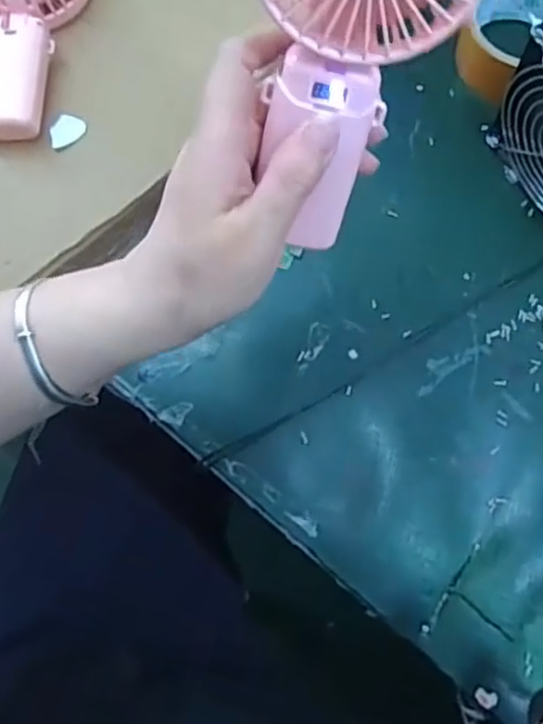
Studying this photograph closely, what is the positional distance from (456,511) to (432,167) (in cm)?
22.3

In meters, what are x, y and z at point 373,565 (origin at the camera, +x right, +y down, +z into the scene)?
(0.057, 0.107, 0.406)

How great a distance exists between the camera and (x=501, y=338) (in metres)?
0.431

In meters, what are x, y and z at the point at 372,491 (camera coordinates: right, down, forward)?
(0.058, 0.070, 0.415)

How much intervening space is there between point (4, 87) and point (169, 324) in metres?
0.276

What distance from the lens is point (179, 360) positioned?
440 mm

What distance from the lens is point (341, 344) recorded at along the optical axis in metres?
0.437

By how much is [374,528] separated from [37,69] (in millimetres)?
380

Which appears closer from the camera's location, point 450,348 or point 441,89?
point 450,348

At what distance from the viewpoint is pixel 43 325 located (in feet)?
0.994

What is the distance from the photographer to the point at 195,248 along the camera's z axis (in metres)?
0.279

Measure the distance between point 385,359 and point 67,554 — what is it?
289 mm

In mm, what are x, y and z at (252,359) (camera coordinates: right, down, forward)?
(-11, -5, 439)

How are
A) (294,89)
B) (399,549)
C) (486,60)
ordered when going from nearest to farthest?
1. (294,89)
2. (399,549)
3. (486,60)

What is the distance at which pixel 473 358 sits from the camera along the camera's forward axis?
42.9 centimetres

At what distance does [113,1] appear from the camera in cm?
52.4

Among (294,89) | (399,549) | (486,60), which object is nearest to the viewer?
(294,89)

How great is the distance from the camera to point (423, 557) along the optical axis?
15.87 inches

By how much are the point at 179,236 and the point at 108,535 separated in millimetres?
352

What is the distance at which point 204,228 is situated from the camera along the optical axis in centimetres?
27.7

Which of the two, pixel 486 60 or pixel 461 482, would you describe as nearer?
pixel 461 482

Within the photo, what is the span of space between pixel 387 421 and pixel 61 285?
0.209 metres

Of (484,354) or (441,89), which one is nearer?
(484,354)
